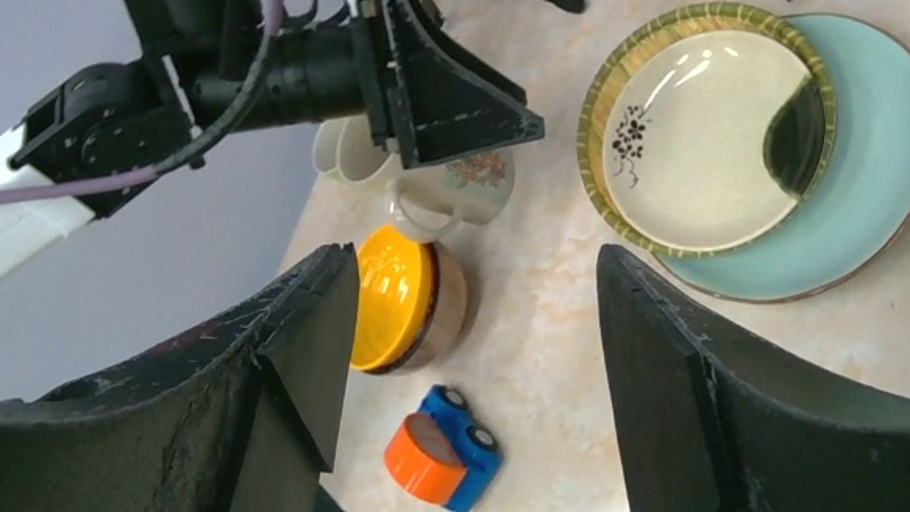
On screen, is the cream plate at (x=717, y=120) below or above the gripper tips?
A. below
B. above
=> B.
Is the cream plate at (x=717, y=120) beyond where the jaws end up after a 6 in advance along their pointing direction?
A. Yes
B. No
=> A.
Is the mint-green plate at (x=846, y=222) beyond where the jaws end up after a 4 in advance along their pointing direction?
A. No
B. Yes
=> B.
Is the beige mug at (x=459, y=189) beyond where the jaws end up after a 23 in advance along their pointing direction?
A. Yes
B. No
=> B.
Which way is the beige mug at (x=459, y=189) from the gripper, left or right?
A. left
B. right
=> A.
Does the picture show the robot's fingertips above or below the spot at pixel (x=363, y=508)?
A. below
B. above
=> B.
